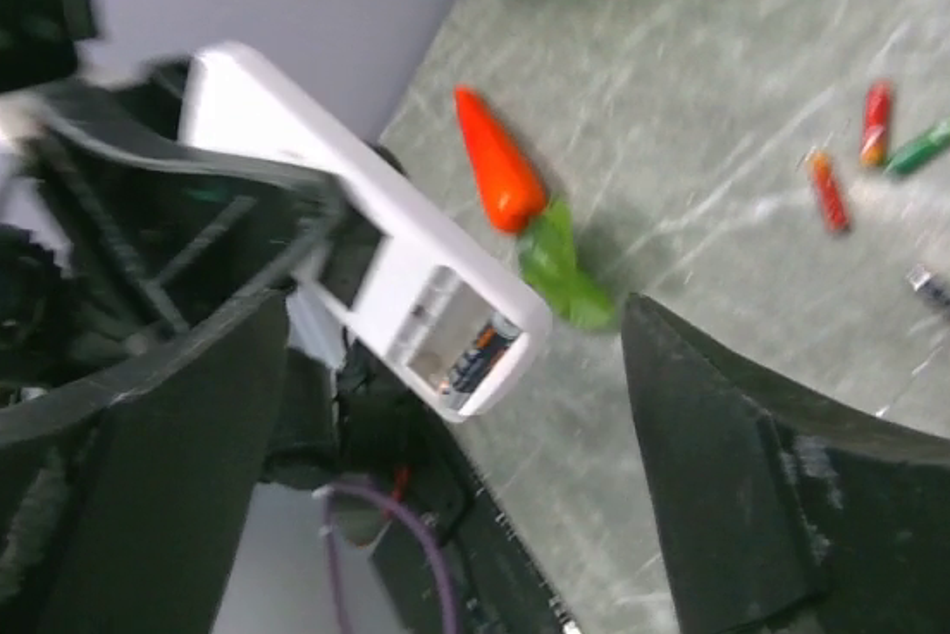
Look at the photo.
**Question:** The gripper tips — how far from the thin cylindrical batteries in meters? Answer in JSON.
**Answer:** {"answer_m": 0.284}

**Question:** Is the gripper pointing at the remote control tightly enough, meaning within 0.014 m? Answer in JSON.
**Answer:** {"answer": false}

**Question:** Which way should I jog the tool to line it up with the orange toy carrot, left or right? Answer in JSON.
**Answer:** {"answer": "right"}

